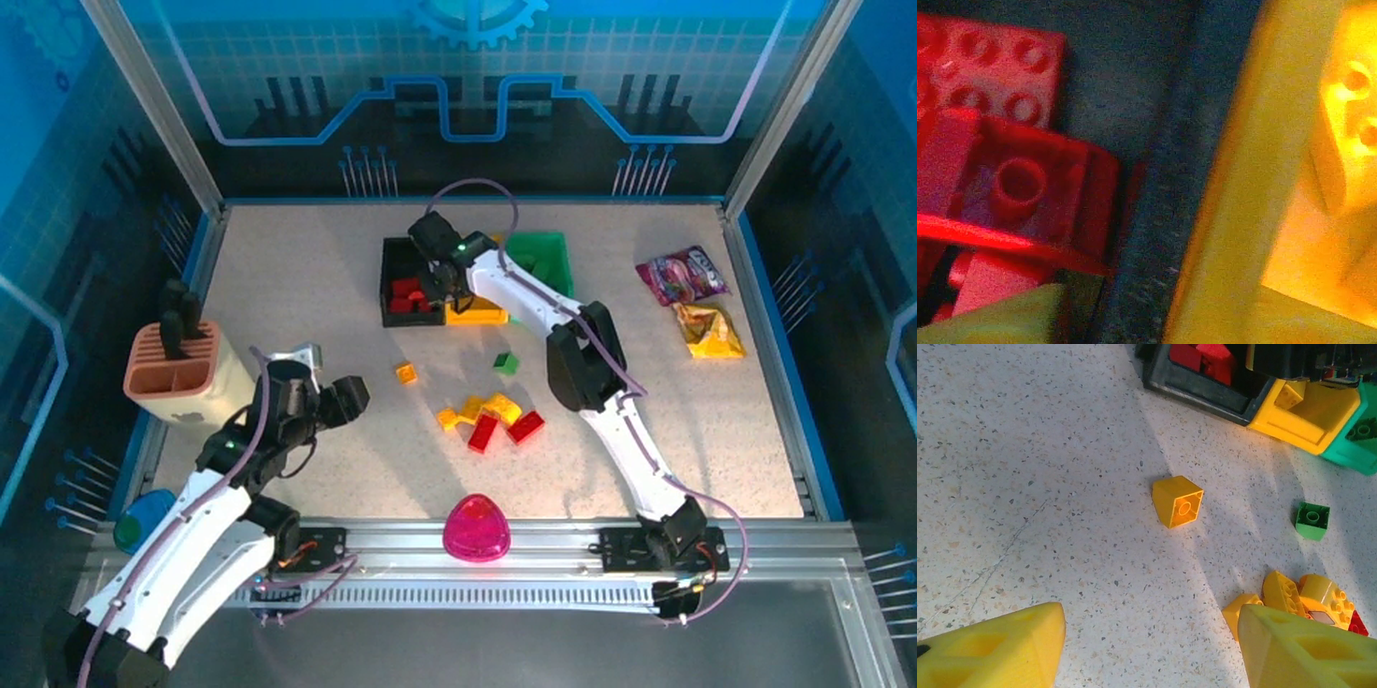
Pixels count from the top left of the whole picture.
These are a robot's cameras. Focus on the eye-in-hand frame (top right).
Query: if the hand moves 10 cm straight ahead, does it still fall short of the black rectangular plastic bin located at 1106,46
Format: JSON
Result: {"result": false}
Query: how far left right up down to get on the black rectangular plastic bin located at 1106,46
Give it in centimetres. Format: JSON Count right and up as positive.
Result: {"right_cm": -1, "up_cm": 4}
